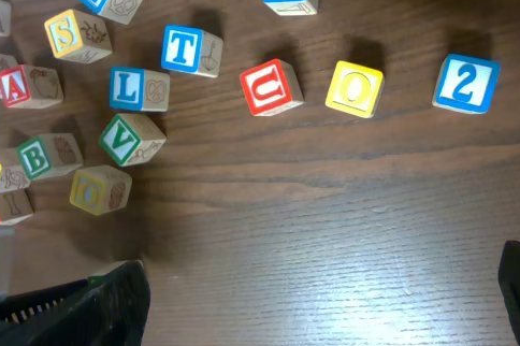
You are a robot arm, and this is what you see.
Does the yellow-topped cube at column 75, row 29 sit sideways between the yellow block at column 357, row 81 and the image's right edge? No.
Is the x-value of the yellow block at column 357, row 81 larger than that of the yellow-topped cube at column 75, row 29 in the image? Yes.
